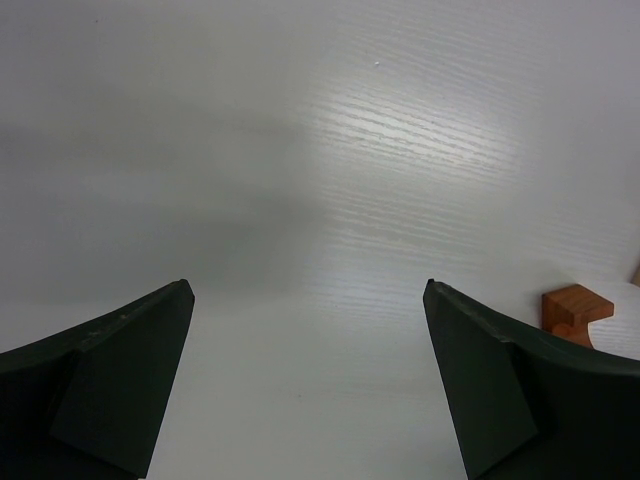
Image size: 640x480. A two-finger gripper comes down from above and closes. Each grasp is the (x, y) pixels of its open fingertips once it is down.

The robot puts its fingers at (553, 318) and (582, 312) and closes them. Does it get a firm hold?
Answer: No

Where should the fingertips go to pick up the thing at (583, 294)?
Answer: [[519, 321], [616, 295]]

